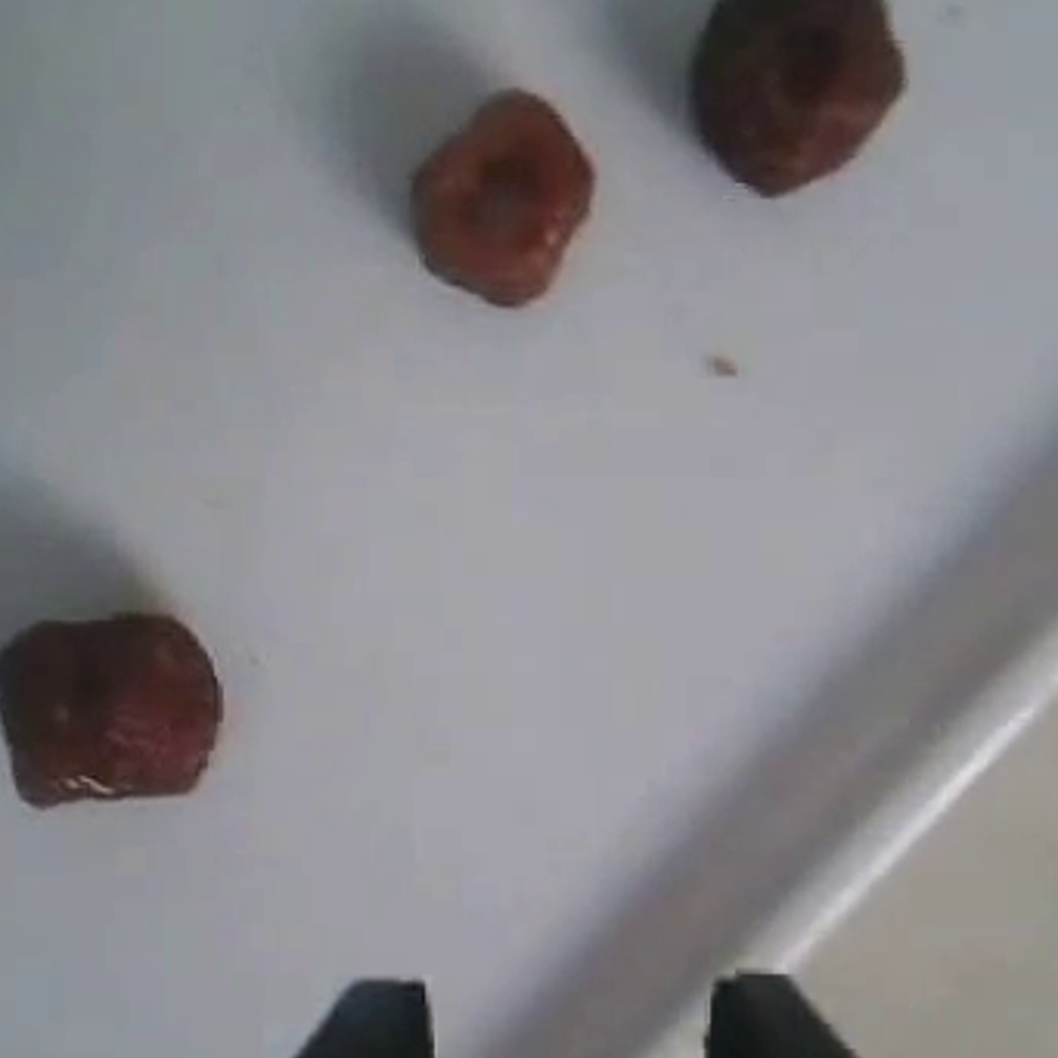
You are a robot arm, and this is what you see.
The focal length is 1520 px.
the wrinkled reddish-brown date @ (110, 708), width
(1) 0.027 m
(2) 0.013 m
(1)

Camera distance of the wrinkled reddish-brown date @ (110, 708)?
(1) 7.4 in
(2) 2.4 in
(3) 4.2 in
(1)

